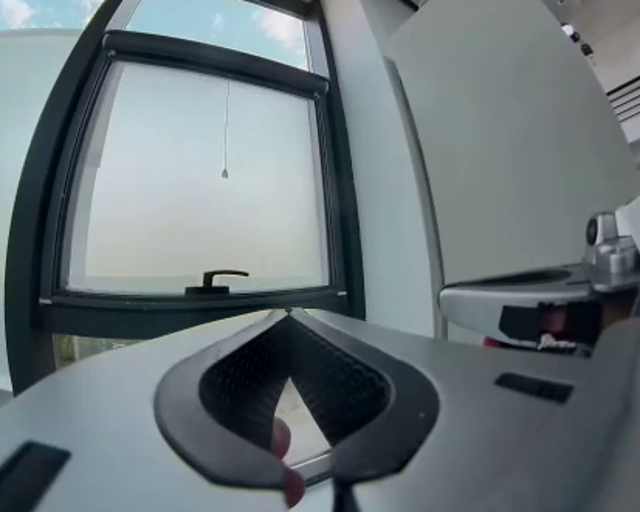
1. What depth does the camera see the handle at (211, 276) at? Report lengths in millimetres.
Looks like 604 mm.
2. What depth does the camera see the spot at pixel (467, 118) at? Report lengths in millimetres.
Looks like 434 mm.
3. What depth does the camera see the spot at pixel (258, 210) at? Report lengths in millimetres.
Looks like 710 mm.
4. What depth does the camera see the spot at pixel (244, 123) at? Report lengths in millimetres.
Looks like 692 mm.
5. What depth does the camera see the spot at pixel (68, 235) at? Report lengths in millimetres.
Looks like 398 mm.
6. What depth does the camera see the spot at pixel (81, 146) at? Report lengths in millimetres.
Looks like 383 mm.
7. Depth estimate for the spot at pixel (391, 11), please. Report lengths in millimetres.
Around 738 mm.
